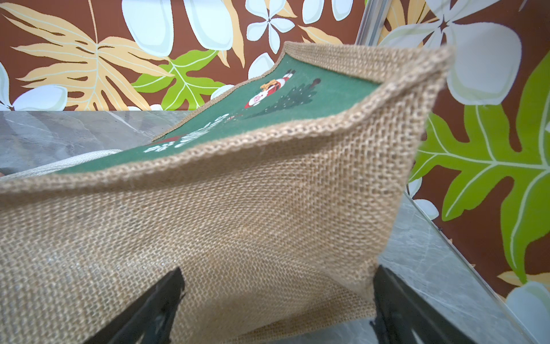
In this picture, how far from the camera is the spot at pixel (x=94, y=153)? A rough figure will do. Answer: About 29 centimetres.
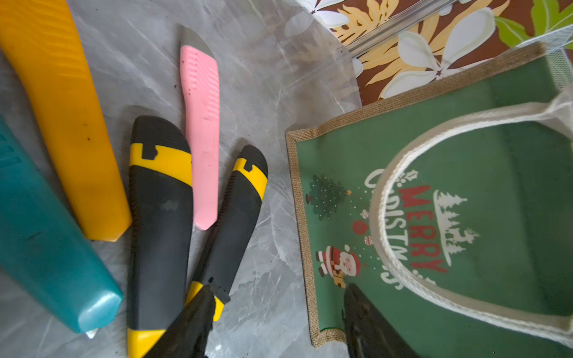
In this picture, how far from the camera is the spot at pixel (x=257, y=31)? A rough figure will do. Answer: About 28 centimetres.
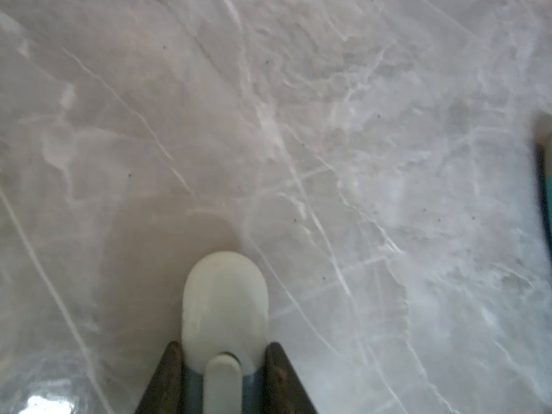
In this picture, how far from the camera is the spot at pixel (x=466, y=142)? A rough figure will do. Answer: About 14 centimetres.
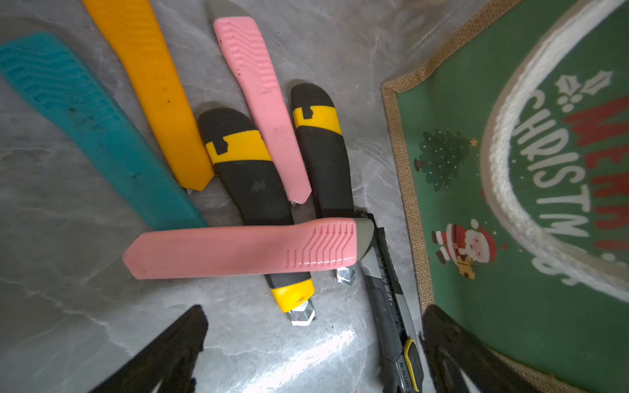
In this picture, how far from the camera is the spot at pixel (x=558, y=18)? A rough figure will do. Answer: About 14 centimetres.
